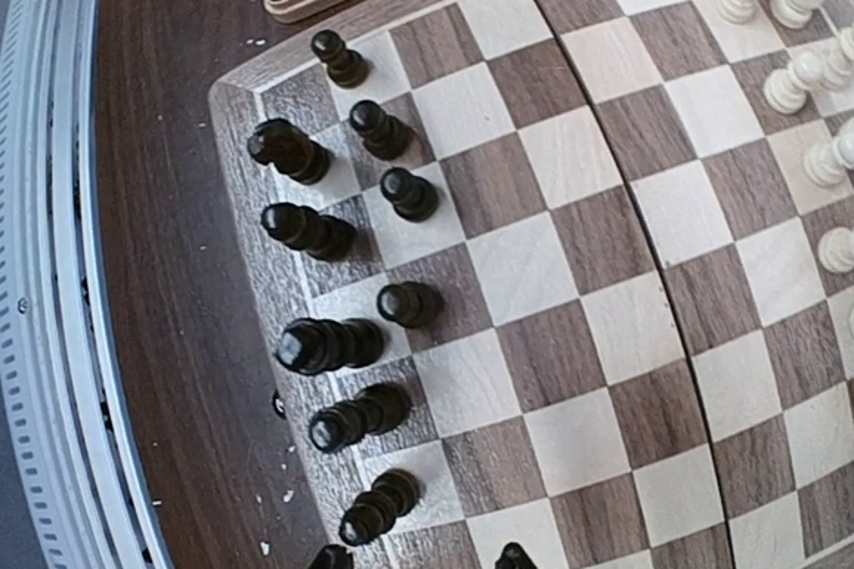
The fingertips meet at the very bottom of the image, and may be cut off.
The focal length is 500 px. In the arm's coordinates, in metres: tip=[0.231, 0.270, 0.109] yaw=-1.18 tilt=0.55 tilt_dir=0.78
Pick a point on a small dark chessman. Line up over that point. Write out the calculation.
Small dark chessman: at (279, 145)
Going straight down, the gripper lands at: (471, 477)
Offset right in the picture ≈ -0.053 m
Offset up in the picture ≈ 0.110 m
Picture right, in the arm's axes = (cos(yaw), sin(yaw)) = (cos(-1.18), sin(-1.18)) = (0.381, -0.925)
Picture up, in the arm's axes = (-sin(yaw), cos(yaw)) = (0.925, 0.381)
Move = offset right × picture right + offset up × picture up = -0.053 × (0.381, -0.925) + 0.110 × (0.925, 0.381) = (0.082, 0.091) m
New position = tip + move = (0.231, 0.270) + (0.082, 0.091) = (0.313, 0.361) m
Distance to move = √(0.082² + 0.091²) = 0.122 m
Lined up before the move (within 0.02 m)? 0.122 ≥ 0.02, so no
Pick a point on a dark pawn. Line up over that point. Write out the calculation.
Dark pawn: at (392, 497)
Going straight down, the gripper lands at: (471, 477)
Offset right in the picture ≈ -0.024 m
Offset up in the picture ≈ -0.005 m
Picture right, in the arm's axes = (cos(yaw), sin(yaw)) = (cos(-1.18), sin(-1.18)) = (0.381, -0.925)
Picture up, in the arm's axes = (-sin(yaw), cos(yaw)) = (0.925, 0.381)
Move = offset right × picture right + offset up × picture up = -0.024 × (0.381, -0.925) + (-0.005) × (0.925, 0.381) = (-0.014, 0.020) m
New position = tip + move = (0.231, 0.270) + (-0.014, 0.020) = (0.217, 0.290) m
Distance to move = √((-0.014)² + 0.020²) = 0.024 m
Lined up before the move (within 0.02 m)? 0.024 ≥ 0.02, so no
